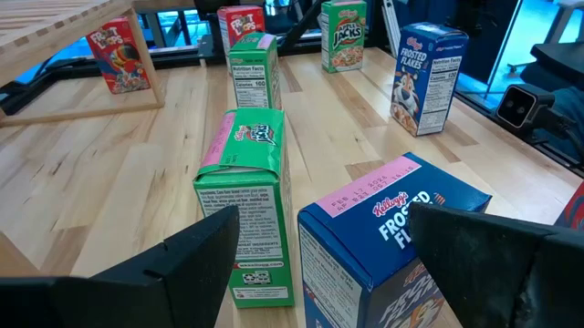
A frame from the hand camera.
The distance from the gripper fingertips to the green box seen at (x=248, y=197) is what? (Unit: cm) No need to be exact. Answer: Approx. 5 cm.
